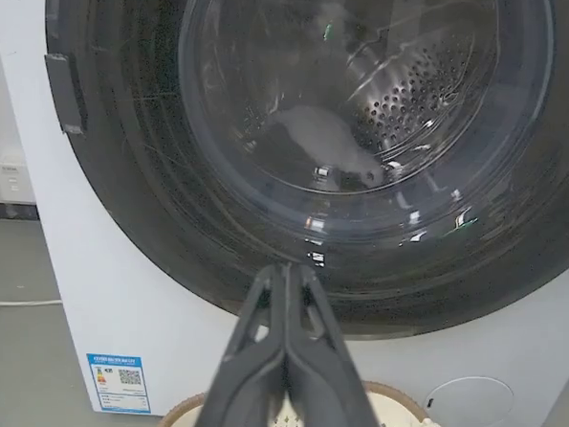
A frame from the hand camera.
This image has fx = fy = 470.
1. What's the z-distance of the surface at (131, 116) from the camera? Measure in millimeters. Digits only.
402
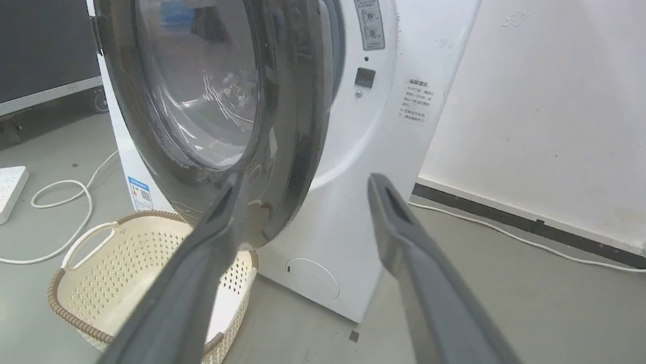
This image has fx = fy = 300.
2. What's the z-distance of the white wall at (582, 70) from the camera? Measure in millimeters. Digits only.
689
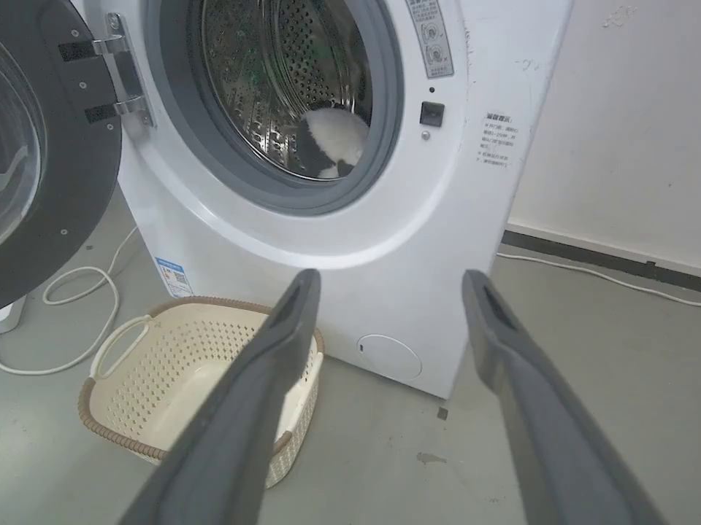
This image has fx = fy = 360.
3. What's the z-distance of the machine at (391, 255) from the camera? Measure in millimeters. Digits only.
451
